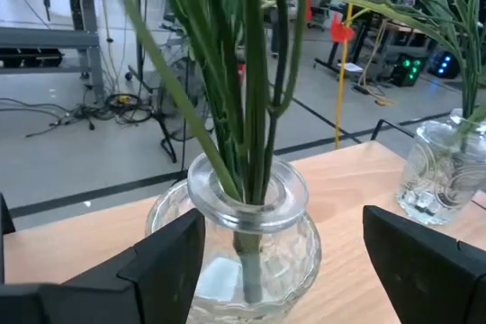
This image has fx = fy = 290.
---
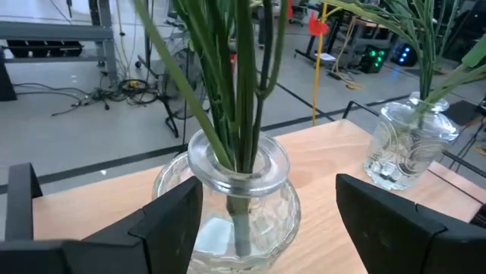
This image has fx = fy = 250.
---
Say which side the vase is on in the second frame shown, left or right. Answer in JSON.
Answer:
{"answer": "right"}
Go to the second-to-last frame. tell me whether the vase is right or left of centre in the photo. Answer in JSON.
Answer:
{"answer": "right"}
